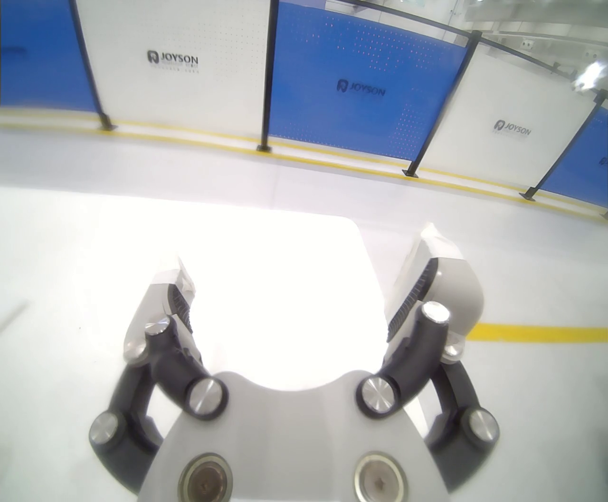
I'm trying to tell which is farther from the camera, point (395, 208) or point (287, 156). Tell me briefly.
It's point (287, 156).

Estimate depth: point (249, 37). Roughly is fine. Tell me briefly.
About 1.6 meters.

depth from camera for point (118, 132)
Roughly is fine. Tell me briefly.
About 2.0 meters from the camera.

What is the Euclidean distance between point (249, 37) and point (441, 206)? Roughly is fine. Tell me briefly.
Roughly 2.0 meters.

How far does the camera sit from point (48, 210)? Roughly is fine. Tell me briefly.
Approximately 0.4 meters.

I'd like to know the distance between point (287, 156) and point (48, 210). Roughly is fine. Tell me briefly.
~1.9 meters

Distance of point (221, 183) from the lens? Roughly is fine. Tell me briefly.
It's about 1.6 meters away.

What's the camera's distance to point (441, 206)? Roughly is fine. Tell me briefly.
The camera is 1.9 meters from point (441, 206).

